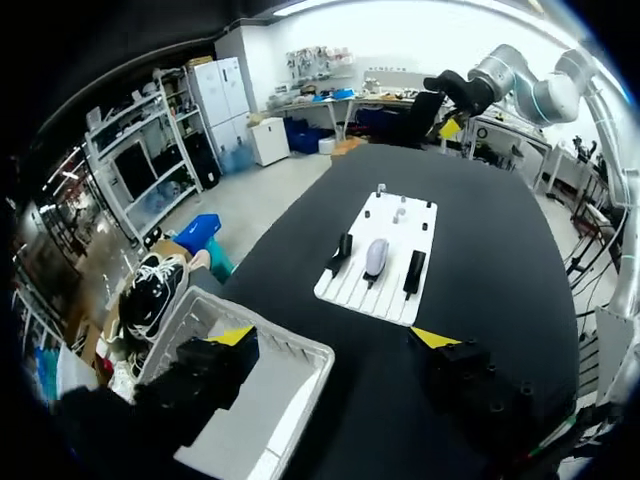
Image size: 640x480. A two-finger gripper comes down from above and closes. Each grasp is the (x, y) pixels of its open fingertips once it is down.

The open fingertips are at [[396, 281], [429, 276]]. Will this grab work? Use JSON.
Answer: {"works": true}

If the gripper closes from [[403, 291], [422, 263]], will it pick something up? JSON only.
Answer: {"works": false, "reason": "slips"}

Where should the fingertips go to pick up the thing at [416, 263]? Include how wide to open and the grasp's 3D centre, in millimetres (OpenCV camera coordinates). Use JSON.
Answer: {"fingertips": [[399, 276], [425, 282]], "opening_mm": 42, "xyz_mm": [118, 42, 302]}

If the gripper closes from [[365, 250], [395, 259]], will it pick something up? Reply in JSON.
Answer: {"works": true}

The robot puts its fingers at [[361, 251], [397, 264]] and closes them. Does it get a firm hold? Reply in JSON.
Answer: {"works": true}

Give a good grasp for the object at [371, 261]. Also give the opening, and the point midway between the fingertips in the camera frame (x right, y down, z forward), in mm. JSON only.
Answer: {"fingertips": [[361, 261], [389, 268]], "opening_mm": 43, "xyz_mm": [61, 19, 310]}

